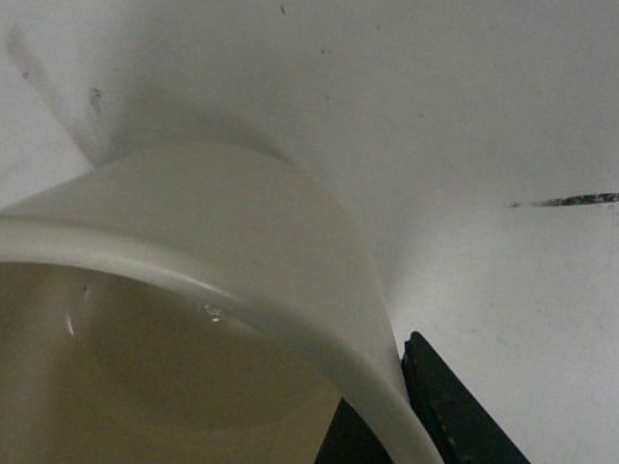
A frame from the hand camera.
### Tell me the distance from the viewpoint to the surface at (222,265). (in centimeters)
approx. 6.1 centimeters

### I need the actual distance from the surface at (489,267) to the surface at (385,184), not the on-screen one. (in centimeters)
approx. 3.6 centimeters

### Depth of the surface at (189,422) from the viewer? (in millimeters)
approx. 152 millimeters

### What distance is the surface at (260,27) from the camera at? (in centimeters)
approx. 14.0 centimeters

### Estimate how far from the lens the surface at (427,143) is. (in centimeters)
approx. 14.2 centimeters

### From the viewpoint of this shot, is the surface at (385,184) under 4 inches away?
no

